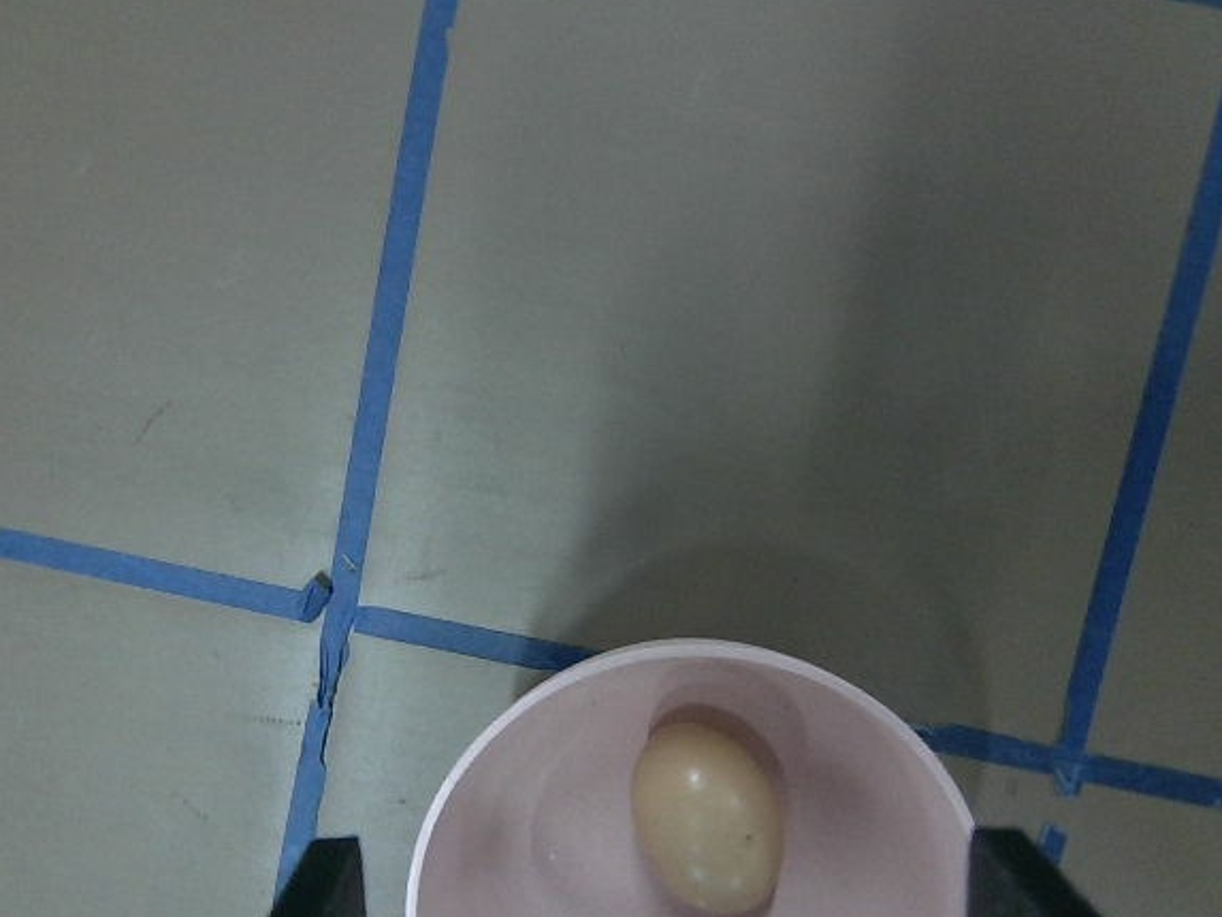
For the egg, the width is 4 centimeters.
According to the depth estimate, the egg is 28 centimeters from the camera.
